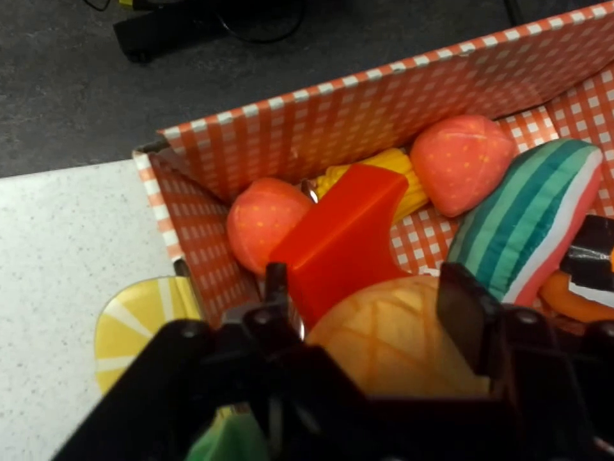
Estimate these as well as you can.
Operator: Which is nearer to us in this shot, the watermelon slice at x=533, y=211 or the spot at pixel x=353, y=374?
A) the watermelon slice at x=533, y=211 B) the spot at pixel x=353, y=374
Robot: B
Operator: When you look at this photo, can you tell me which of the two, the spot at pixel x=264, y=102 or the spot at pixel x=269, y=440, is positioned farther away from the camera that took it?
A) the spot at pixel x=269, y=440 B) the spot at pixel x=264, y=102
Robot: B
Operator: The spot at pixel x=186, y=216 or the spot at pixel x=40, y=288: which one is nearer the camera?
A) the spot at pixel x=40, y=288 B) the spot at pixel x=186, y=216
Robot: B
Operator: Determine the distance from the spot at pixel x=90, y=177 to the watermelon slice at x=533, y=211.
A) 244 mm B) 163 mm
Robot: A
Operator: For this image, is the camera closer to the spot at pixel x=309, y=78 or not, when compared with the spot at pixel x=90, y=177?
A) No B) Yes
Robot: A
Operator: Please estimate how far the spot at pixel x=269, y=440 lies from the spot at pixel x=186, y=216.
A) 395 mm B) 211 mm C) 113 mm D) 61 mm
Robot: C
